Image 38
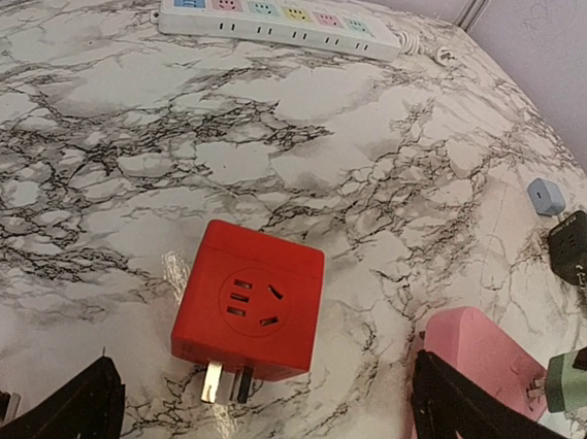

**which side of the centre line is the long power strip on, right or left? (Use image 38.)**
Left.

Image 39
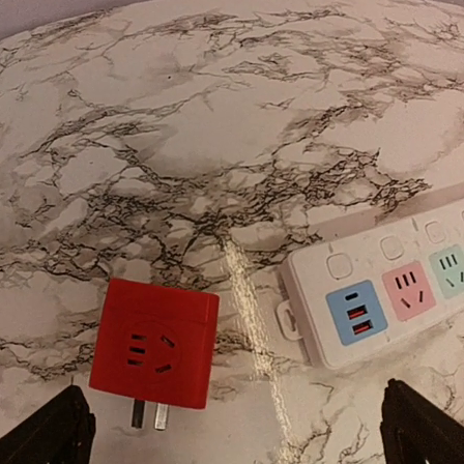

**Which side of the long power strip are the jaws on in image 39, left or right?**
Left.

